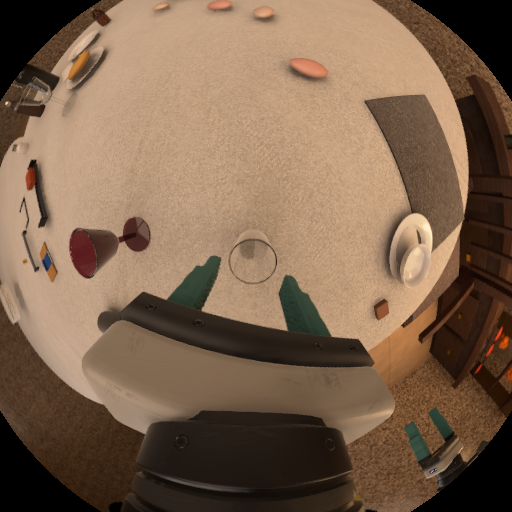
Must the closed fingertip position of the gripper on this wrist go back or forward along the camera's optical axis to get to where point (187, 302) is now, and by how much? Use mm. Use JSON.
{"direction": "back", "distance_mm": 95}

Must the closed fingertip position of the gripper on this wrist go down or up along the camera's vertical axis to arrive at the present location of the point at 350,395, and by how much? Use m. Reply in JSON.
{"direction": "down", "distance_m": 0.026}

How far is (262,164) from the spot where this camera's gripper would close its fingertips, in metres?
0.219

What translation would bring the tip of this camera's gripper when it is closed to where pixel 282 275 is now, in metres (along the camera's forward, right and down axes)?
(0.173, 0.059, 0.018)

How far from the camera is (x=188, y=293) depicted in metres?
0.098

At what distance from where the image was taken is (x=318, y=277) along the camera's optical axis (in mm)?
361

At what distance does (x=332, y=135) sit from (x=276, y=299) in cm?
36.0

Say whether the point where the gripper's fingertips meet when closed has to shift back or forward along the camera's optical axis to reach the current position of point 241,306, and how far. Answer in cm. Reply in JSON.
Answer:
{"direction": "forward", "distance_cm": 19.2}

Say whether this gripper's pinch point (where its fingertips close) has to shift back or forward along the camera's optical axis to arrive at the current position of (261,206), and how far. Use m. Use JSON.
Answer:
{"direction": "forward", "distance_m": 0.135}

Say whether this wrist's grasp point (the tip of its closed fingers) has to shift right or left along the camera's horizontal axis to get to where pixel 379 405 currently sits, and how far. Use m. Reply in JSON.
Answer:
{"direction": "right", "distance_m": 0.048}

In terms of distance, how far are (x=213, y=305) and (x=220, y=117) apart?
0.388m

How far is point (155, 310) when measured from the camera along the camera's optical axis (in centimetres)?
6.1

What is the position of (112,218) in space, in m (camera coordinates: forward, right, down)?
(0.316, -0.330, -0.086)

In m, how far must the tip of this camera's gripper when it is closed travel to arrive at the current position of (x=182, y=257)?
0.216

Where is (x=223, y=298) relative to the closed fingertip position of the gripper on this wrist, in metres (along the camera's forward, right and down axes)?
(0.186, -0.064, 0.069)

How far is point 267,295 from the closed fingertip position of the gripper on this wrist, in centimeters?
19.8

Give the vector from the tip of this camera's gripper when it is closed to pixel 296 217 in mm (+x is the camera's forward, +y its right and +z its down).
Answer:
(141, 81, -93)

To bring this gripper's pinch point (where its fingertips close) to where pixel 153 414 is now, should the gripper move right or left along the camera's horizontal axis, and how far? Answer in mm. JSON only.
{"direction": "left", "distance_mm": 20}

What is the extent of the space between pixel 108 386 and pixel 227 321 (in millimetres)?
51

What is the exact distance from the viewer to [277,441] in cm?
2.1
